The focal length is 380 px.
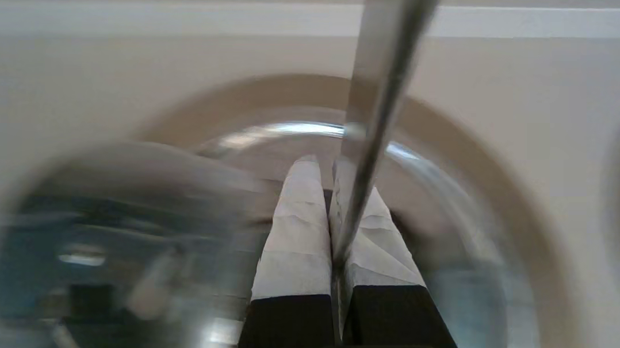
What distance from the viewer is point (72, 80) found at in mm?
269

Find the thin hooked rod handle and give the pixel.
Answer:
(378, 90)

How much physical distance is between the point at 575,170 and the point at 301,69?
0.216 metres

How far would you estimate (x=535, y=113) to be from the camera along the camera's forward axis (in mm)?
297

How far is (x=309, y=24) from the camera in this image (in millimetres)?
299

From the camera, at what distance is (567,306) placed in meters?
0.239

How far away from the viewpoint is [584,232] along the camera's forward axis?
0.853ft

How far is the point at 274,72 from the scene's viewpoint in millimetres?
290

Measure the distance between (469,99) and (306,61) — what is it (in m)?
0.131

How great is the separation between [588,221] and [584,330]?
0.074 meters

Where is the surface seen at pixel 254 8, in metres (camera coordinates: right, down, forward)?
(-0.042, -0.125, 0.284)

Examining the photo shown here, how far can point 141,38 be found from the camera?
288 millimetres

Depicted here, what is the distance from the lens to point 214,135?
26.3 cm

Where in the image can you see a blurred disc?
(114, 252)

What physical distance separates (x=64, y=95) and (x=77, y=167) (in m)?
0.062

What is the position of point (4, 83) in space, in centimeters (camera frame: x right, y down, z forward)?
(-22.1, -6.6, 26.1)
